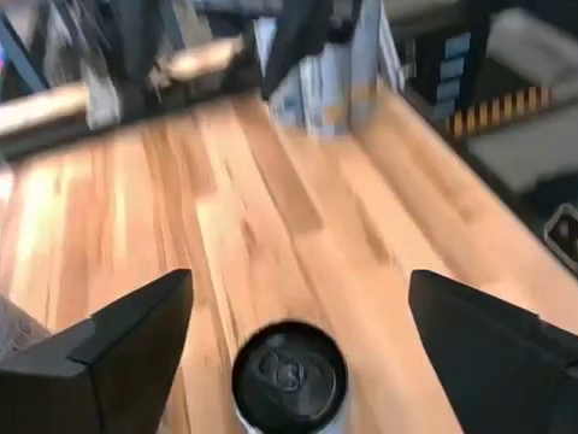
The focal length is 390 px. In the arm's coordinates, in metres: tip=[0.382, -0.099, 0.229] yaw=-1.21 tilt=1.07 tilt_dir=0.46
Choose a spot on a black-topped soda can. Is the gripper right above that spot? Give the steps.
Black-topped soda can: at (288, 374)
Where the gripper would land: (327, 386)
Error right in the image ≈ -0.017 m
Error up in the image ≈ 0.005 m
Image right, in the arm's axes = (cos(yaw), sin(yaw)) = (cos(-1.21), sin(-1.21)) = (0.353, -0.936)
Image up, in the arm's axes = (-sin(yaw), cos(yaw)) = (0.936, 0.353)
Move = error right × image right + error up × image up = -0.017 × (0.353, -0.936) + 0.005 × (0.936, 0.353) = (-0.001, 0.018) m
Target = tip + move = (0.382, -0.099) + (-0.001, 0.018) = (0.381, -0.081) m
Length of the move = √((-0.001)² + 0.018²) = 0.018 m
Lined up (within 0.02 m)? 0.018 < 0.02, so yes
